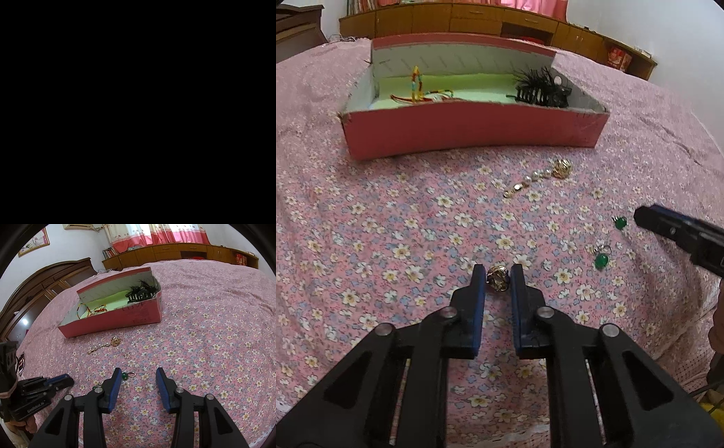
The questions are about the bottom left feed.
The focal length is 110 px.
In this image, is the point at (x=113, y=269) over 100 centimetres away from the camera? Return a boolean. True
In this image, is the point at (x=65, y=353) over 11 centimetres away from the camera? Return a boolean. True
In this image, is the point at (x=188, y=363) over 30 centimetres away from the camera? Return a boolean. False
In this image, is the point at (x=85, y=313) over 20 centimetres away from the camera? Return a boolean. True
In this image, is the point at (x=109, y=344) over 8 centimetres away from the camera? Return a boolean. True
